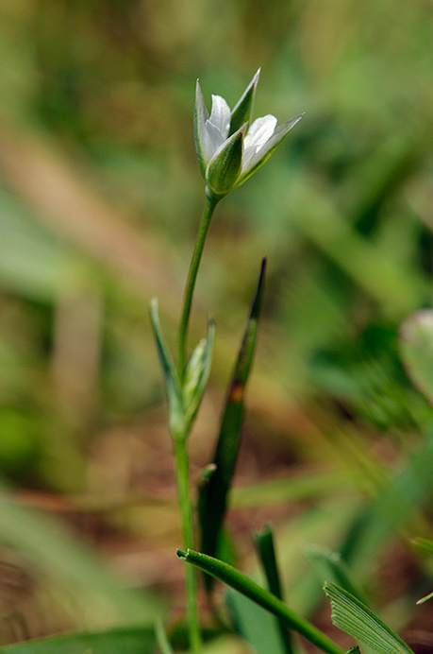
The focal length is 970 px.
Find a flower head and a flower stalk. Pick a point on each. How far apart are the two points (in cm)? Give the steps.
Flower head: pixel (234, 139), depth: about 5.5 cm
Flower stalk: pixel (192, 283), depth: about 5.9 cm
Difference in the image plane: about 0.8 cm
Depth difference = 5.9 - 5.5 = 0.4 cm
Straight-line distance = sqrt(difference in the image plane^2 + depth difference^2) = sqrt(0.8^2 + 0.4^2) = 0.9 cm
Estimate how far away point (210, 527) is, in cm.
6.5
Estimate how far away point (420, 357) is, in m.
0.078
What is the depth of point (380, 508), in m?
0.084
